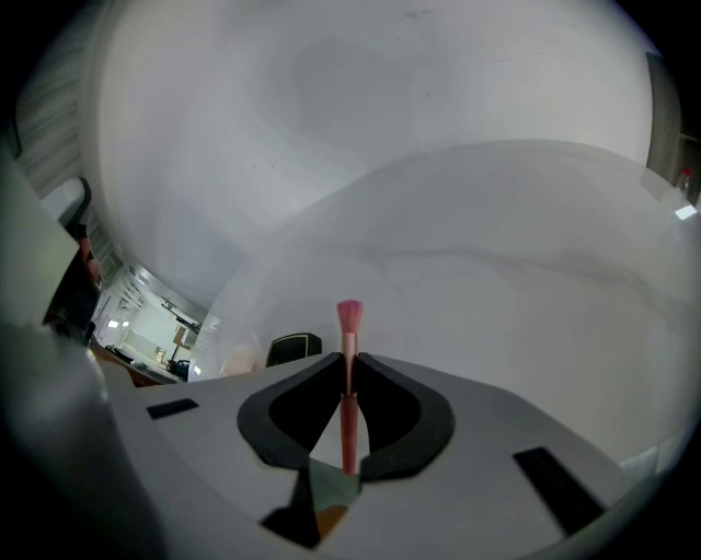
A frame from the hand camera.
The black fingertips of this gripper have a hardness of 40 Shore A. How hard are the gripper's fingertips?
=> 40 Shore A
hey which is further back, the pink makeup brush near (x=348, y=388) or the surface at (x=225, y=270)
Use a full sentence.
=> Checking the pink makeup brush near (x=348, y=388) against the surface at (x=225, y=270), the farther from the camera turns out to be the surface at (x=225, y=270).
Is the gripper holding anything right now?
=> Yes, it is holding a small pink brush between its black fingertips.
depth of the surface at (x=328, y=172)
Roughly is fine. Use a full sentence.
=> Judging by eye, the surface at (x=328, y=172) is 17in from the camera.
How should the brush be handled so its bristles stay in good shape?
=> Grip it by the handle, not the bristles.
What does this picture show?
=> A wide-angle view from a gripper with black fingertips shows a small pink brush in front of a smooth, glossy pale surface, with part of a bright room visible at the left.
